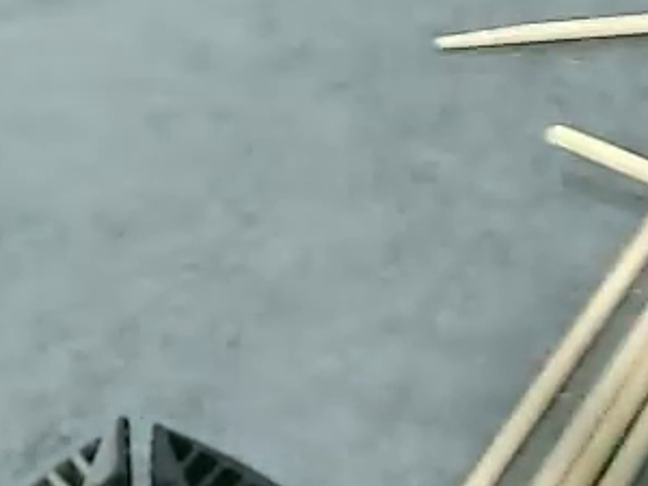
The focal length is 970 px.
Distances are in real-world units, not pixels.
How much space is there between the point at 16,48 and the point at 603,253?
26.9 centimetres

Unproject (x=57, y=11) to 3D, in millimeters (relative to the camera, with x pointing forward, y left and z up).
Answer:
(419, 116, 101)

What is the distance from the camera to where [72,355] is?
318 millimetres

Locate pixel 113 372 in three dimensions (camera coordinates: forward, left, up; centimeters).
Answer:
(30.8, 6.8, -4.2)

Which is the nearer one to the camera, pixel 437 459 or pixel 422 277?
pixel 437 459

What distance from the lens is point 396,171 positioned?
12.24 inches

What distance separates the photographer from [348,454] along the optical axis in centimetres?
26.7

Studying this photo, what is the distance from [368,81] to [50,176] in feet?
0.416

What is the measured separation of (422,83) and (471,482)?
136 millimetres

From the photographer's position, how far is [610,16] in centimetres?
31.3

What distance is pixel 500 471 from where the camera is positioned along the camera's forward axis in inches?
9.84

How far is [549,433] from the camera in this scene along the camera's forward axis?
0.253m

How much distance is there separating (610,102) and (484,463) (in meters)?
0.114

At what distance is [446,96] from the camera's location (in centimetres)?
31.9

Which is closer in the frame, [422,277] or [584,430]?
[584,430]

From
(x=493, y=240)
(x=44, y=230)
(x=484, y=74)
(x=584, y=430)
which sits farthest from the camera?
(x=44, y=230)

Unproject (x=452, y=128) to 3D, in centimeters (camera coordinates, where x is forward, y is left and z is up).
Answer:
(31.2, -3.9, 3.5)

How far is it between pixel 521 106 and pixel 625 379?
0.095 m

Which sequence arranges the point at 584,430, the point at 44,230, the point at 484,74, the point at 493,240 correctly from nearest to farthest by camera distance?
the point at 584,430 < the point at 493,240 < the point at 484,74 < the point at 44,230

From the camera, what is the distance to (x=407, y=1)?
0.347m

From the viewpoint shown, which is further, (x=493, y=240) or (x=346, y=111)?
(x=346, y=111)

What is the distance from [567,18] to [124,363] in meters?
0.176

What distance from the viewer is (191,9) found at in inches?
15.25
